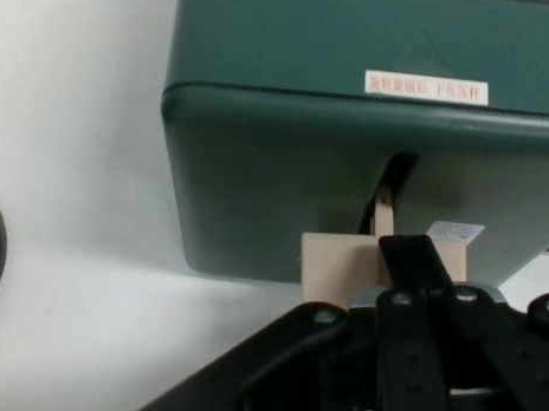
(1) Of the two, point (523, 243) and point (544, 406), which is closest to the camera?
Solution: point (544, 406)
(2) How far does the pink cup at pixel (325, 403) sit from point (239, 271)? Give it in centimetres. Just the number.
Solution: pink cup not found
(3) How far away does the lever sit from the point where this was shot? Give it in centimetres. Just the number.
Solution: 20.9
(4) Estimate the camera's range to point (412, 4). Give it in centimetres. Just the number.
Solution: 18.9
